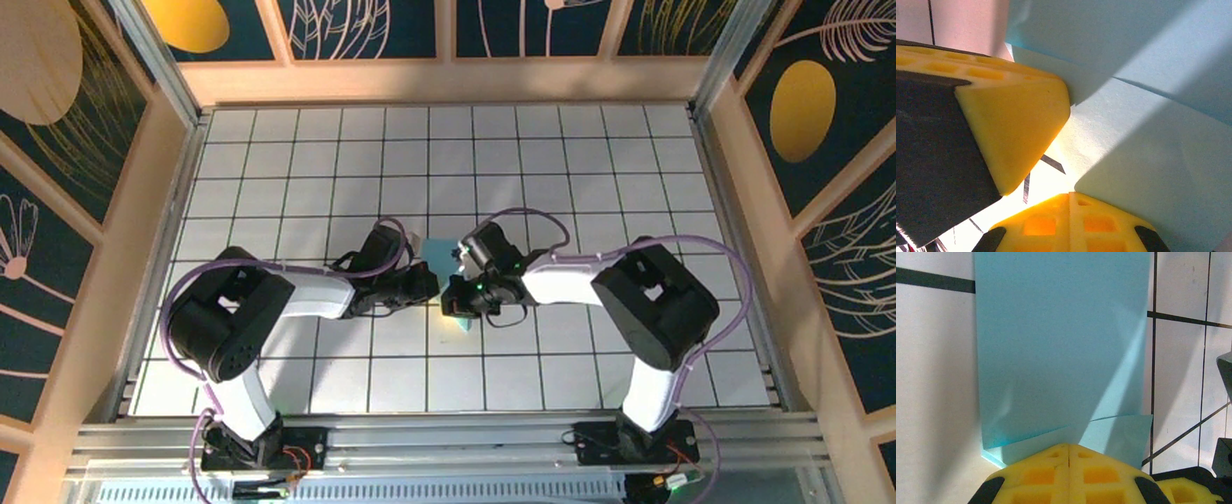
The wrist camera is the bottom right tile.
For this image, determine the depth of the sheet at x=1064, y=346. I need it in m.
roughly 0.090 metres
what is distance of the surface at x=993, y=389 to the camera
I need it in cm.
roughly 7.2 centimetres
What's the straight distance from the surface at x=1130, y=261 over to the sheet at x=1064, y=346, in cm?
roughly 6.8 centimetres
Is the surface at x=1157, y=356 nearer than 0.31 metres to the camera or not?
yes
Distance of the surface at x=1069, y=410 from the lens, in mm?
roughly 95 millimetres
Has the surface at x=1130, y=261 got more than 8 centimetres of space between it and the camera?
yes
